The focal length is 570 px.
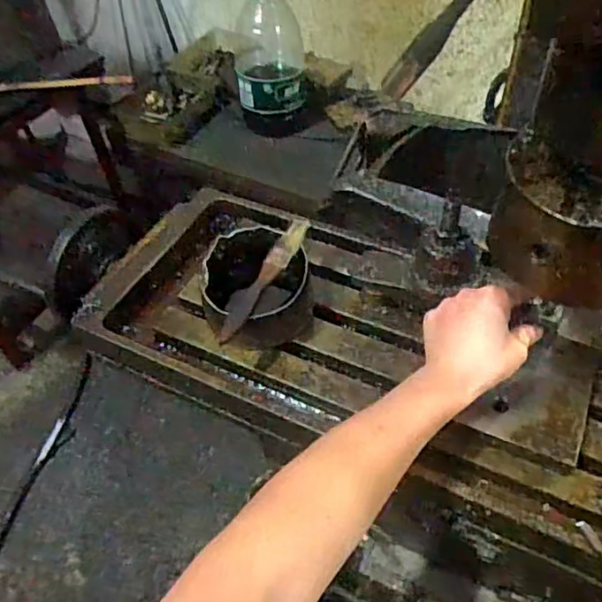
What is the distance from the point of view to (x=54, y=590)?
47.94 inches

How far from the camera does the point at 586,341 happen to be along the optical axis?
483 millimetres

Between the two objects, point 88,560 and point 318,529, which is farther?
point 88,560

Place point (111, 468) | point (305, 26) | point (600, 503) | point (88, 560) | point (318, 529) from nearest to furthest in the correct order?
point (318, 529) → point (600, 503) → point (88, 560) → point (111, 468) → point (305, 26)

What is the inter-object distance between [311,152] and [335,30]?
1.734 feet

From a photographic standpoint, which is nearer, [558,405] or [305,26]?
[558,405]

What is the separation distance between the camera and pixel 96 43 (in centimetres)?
207.7

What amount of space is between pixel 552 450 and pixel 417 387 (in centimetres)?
12.2

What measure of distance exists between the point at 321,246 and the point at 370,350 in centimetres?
14.1

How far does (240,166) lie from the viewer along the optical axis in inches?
64.16

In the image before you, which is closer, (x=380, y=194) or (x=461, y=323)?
(x=461, y=323)

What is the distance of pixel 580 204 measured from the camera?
1.138ft

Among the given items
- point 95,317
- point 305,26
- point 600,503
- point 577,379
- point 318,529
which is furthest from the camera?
point 305,26

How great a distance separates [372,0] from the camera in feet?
5.21

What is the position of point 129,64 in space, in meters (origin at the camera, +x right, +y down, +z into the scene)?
(-0.631, -0.873, 2.131)

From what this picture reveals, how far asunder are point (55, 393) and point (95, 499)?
0.29 metres

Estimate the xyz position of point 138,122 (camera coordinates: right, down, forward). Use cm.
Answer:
(-45.5, -49.9, 161.5)

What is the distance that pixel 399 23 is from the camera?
1592mm

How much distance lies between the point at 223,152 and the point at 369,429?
1405 mm

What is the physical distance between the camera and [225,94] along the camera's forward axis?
1.57 meters

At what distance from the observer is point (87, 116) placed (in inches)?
61.82

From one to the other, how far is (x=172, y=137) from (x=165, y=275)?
1.10 metres

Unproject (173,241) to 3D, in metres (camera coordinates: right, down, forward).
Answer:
(-0.148, -0.069, 0.667)
